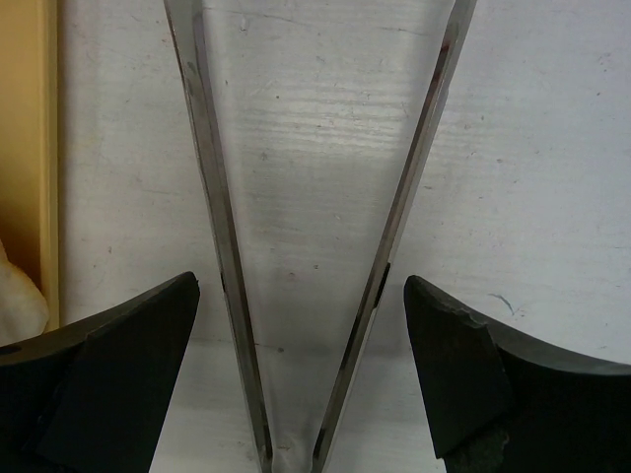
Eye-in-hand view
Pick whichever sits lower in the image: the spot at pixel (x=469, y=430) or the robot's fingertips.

The spot at pixel (x=469, y=430)

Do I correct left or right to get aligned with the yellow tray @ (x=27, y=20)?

Left

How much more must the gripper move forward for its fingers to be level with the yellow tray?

7.7 centimetres

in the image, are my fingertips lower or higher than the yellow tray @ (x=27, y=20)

Lower

